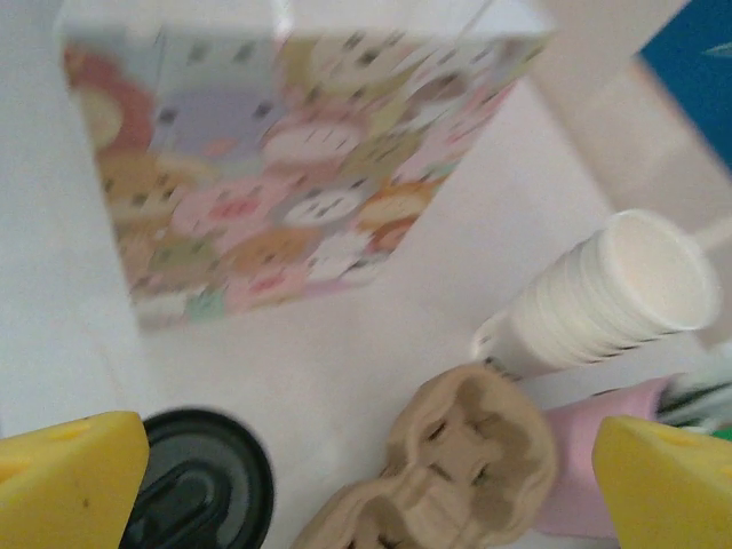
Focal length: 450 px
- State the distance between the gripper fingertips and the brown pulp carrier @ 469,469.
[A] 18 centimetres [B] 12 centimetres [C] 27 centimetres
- C
